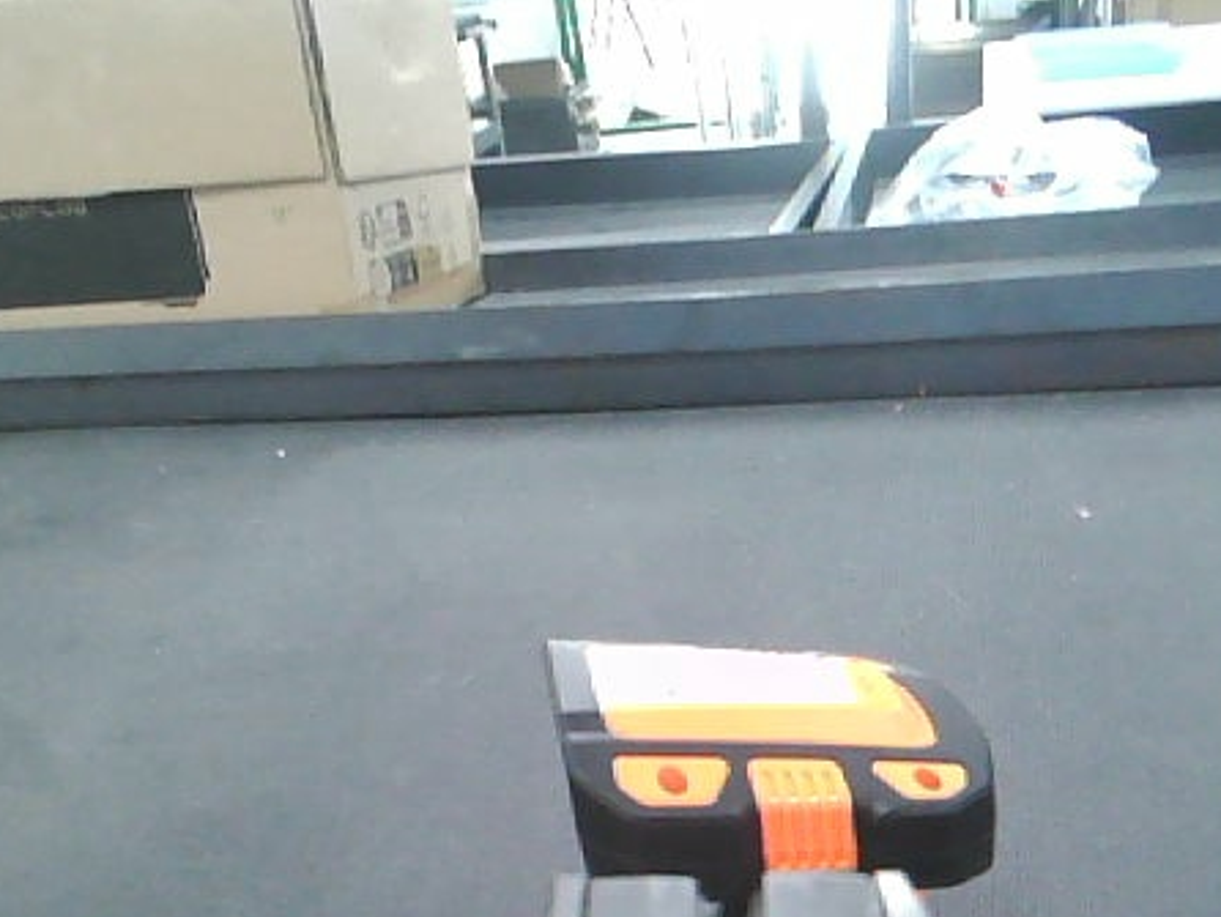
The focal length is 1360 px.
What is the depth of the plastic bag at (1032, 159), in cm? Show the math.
Real size ~ 28.1 cm
Edge pixels: (903, 169), (1149, 151)
Size in pixels = sqrt((1149 - 903)**2 + (169 - 151)**2) = 247 px
Depth = focal length * real size / size in pixels = 1360 * 28.1 / 247 = 154.7 cm
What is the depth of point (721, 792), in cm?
27.6
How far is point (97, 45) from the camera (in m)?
0.922
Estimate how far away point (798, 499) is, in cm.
78.9
